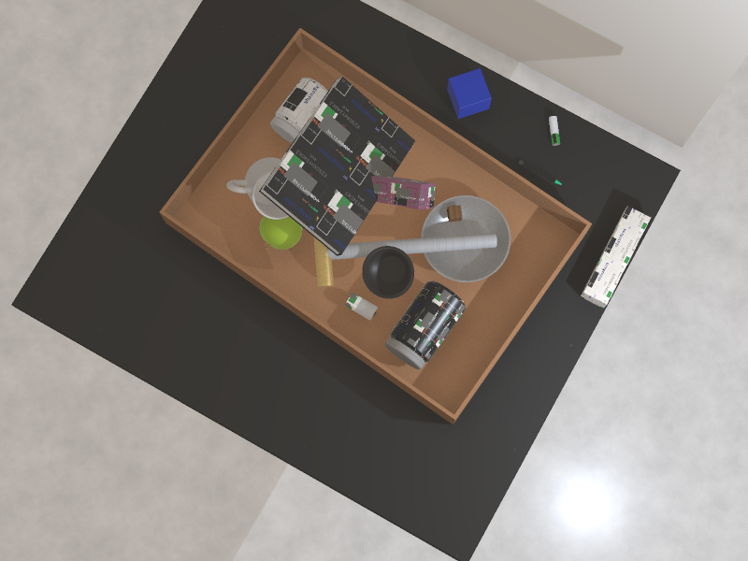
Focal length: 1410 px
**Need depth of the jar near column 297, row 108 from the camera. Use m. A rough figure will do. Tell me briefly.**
The jar near column 297, row 108 sits about 2.4 m away.

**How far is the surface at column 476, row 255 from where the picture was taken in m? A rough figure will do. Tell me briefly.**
About 2.4 m.

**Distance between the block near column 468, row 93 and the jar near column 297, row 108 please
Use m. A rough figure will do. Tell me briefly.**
Close to 0.3 m.

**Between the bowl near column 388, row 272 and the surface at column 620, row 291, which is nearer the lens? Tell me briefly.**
The bowl near column 388, row 272, by the look of it.

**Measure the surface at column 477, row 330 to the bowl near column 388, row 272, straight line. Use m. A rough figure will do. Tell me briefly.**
Close to 0.2 m.

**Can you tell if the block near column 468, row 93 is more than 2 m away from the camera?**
yes

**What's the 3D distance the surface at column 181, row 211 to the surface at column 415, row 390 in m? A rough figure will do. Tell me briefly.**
That's roughly 0.5 m.

